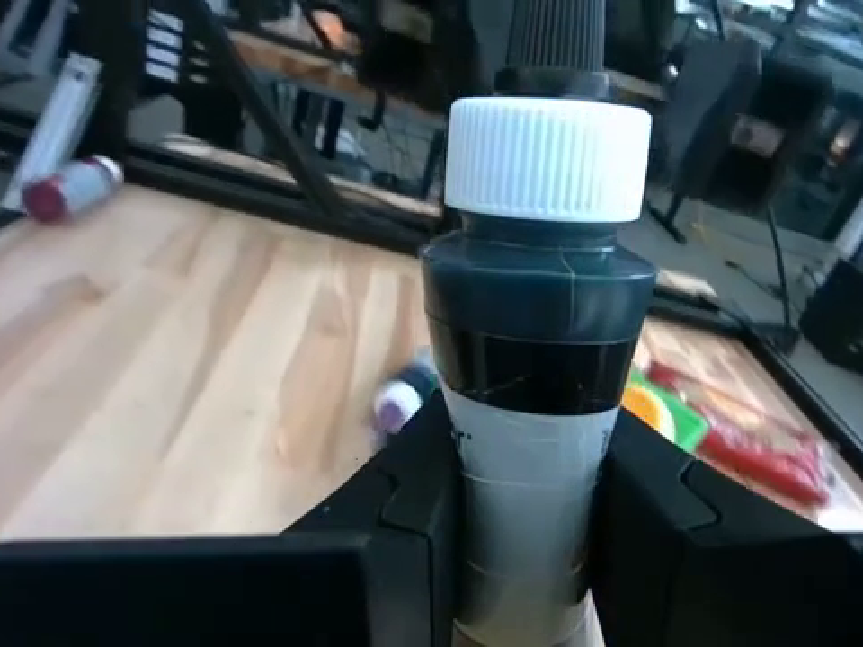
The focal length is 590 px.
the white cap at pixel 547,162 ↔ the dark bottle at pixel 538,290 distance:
0.6 in.
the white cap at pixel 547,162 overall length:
1.1 in.
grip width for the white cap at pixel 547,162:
0.6 in.
